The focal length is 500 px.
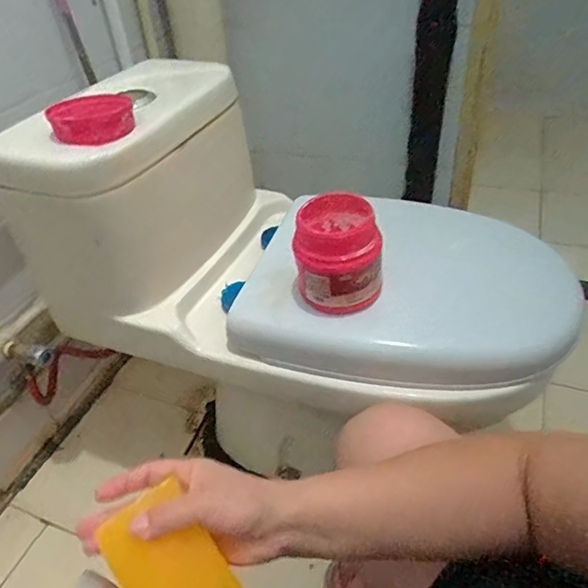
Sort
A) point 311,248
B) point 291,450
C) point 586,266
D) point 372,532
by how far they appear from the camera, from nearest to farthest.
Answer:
point 372,532
point 311,248
point 291,450
point 586,266

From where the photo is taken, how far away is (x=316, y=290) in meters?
0.558

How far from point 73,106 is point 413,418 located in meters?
0.504

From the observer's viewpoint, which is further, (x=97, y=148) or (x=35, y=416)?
(x=35, y=416)

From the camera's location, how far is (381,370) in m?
0.556

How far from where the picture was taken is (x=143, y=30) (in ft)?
3.478

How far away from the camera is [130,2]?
1.006 metres

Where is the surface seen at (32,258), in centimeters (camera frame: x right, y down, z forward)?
(-33.3, -4.5, 63.5)

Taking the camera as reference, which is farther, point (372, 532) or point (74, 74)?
point (74, 74)

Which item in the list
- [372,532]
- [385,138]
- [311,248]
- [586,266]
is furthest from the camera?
[586,266]

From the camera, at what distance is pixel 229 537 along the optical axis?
1.178 ft

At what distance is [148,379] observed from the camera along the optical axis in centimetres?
106.8

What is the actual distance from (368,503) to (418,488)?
0.041 metres

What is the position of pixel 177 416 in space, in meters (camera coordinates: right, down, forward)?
(-0.247, 0.260, 1.055)

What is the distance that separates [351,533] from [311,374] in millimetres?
223

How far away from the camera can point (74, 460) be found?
988 mm

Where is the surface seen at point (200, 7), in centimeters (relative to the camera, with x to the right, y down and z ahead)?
(-20.1, -61.9, 107.8)

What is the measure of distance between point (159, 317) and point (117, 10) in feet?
2.195

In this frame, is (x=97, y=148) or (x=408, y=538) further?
(x=97, y=148)

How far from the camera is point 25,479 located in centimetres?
95.4

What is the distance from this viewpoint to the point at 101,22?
94.7 cm

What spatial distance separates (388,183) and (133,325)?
0.954 m

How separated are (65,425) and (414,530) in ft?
2.780
